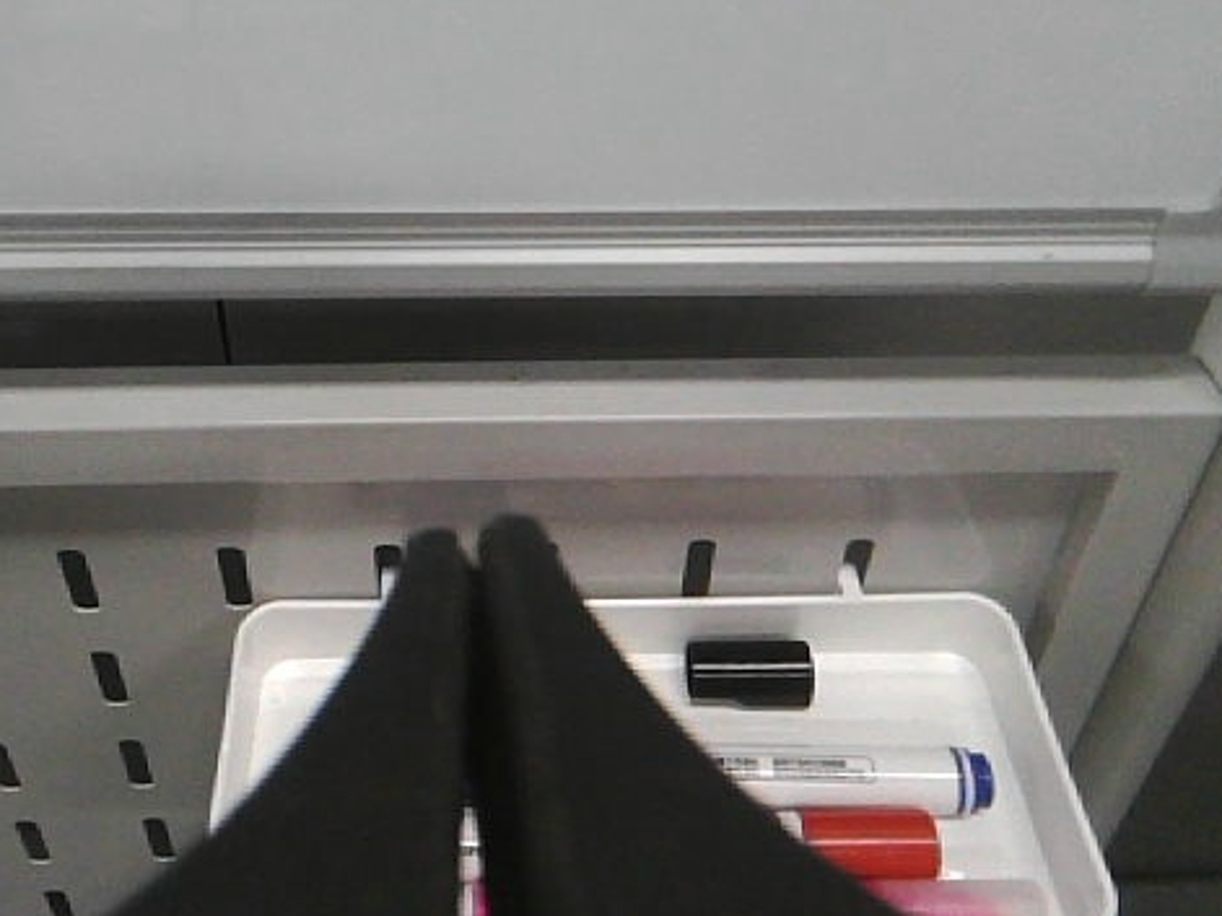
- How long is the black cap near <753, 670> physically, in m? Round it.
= 0.03
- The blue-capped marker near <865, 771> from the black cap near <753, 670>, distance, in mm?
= 35
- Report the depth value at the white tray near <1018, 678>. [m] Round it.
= 0.32
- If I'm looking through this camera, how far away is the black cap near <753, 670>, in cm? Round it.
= 33
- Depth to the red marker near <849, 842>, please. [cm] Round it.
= 31
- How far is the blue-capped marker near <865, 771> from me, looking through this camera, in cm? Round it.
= 32
